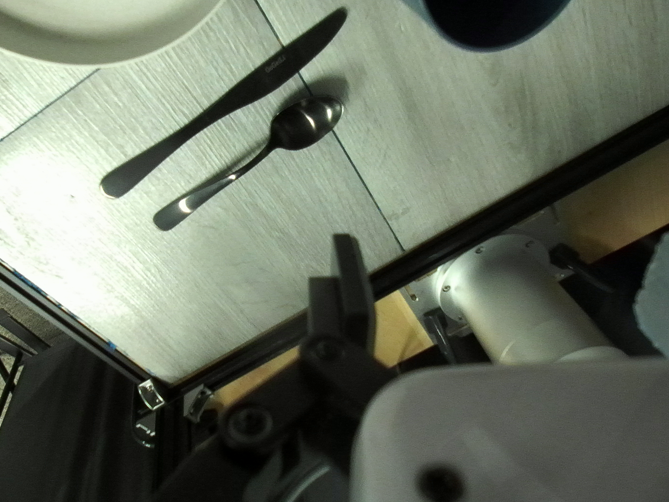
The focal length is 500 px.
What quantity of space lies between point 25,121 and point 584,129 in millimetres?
487

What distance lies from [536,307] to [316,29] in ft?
1.004

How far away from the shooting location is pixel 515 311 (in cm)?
47.6

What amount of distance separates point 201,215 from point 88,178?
0.325 ft

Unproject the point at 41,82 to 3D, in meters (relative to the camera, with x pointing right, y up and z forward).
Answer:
(-0.215, 0.124, 0.352)

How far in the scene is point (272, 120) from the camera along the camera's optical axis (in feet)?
1.320

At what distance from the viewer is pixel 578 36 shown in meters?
0.432

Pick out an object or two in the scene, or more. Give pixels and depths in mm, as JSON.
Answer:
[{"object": "shiny black spoon", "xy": [307, 123], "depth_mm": 399}, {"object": "flat black knife", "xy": [227, 102], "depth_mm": 390}]

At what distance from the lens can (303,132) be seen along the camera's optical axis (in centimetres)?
40.4

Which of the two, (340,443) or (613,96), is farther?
(613,96)

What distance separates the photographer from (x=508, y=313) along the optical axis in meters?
0.480

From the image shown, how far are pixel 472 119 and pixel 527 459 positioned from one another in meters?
0.421

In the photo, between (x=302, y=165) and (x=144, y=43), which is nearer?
(x=144, y=43)

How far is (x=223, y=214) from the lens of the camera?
45.2 centimetres

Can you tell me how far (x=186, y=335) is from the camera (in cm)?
52.9

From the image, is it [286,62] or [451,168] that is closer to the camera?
[286,62]

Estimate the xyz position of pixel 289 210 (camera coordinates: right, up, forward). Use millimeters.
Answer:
(-42, 38, 466)

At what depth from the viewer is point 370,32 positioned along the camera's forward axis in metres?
0.388
